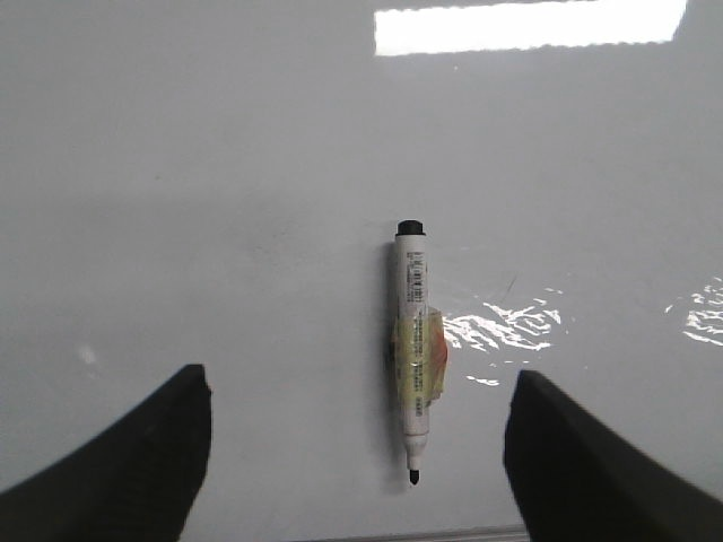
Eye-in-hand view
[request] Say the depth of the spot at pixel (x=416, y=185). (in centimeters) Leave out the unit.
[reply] 30
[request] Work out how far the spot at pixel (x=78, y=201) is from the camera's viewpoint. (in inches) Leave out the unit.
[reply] 12
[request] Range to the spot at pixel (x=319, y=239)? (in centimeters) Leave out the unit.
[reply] 30
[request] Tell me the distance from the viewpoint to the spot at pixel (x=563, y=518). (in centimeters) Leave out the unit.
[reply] 9
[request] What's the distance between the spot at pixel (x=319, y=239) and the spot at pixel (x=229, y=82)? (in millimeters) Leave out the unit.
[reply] 97
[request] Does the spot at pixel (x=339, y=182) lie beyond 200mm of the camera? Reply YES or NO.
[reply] YES
